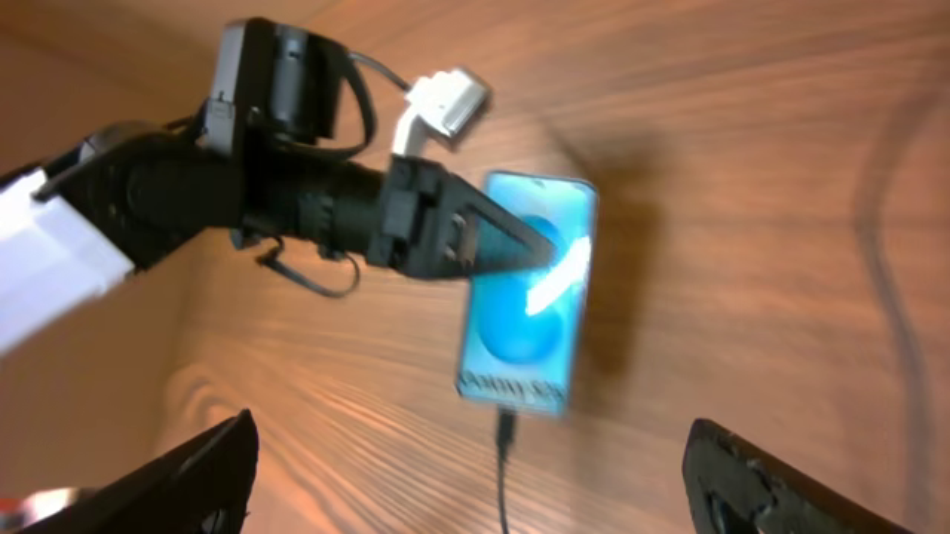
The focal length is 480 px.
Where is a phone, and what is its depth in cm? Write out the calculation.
Position in the image: (526, 303)
Edge pixels: (511, 407), (545, 176)
Apparent size = sqrt((545 - 511)^2 + (407 - 176)^2) = 233 px
Physical size ≈ 14.5 cm
Distance from the camera = focal length * physical size / apparent size = 480 * 14.5 / 233 = 29.9 cm
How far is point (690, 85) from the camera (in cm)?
31.9
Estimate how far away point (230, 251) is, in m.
0.767
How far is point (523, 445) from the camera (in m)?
0.355
